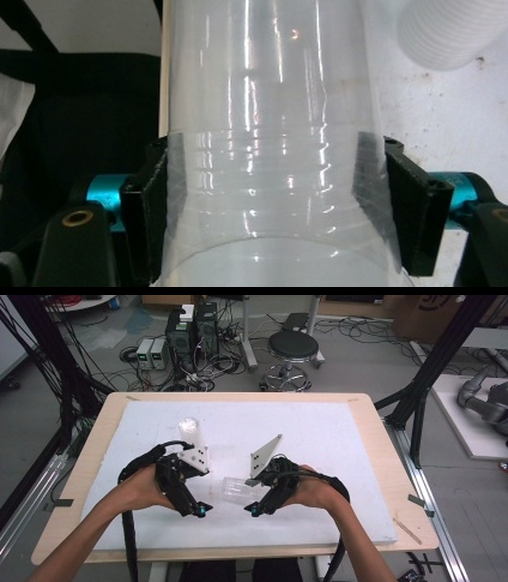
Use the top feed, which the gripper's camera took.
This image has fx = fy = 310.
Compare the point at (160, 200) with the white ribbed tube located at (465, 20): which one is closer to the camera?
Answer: The point at (160, 200).
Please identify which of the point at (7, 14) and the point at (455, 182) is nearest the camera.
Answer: The point at (455, 182).
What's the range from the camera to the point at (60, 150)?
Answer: 36.7 cm.
